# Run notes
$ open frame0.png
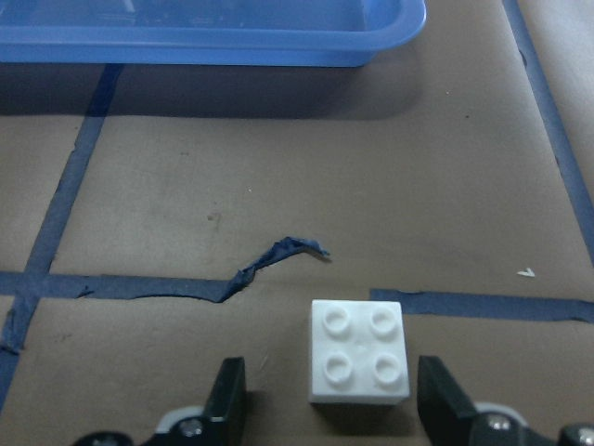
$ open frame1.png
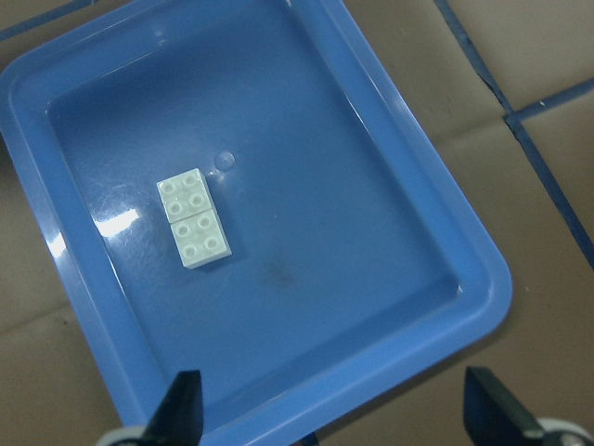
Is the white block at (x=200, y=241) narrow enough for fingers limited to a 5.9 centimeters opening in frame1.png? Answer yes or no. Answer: yes
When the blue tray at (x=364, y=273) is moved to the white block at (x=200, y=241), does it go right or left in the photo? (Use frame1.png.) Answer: left
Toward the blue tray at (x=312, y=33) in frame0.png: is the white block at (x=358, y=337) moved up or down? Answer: up
